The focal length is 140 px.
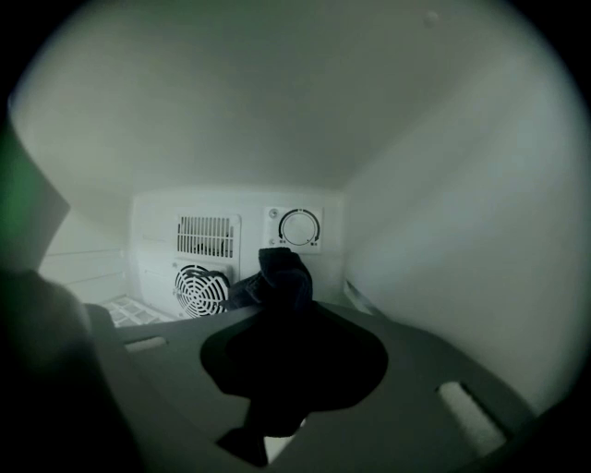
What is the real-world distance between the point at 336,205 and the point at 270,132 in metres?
0.104

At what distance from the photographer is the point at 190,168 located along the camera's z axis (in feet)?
0.344

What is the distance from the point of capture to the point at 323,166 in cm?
10.3

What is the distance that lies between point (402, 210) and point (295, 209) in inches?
4.23

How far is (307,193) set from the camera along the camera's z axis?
0.490 feet

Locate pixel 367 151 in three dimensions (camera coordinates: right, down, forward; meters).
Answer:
(0.044, -0.051, 0.074)

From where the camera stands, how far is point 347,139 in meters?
0.067

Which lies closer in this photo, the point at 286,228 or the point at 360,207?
the point at 360,207

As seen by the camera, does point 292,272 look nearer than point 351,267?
Yes

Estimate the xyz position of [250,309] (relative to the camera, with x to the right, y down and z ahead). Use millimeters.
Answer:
(-31, 50, 83)

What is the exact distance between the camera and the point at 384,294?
0.237 feet

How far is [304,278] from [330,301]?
0.248ft

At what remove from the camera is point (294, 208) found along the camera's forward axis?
0.498 ft

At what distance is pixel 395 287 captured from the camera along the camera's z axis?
2.50 inches

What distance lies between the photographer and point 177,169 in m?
0.103

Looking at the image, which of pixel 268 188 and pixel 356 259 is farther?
pixel 268 188

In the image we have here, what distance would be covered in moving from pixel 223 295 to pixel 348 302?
14.0 centimetres

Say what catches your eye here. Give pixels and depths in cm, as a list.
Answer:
- fan grille (201, 288): 14.5 cm
- dial (297, 227): 15.3 cm
- dark cloth (282, 276): 10.1 cm
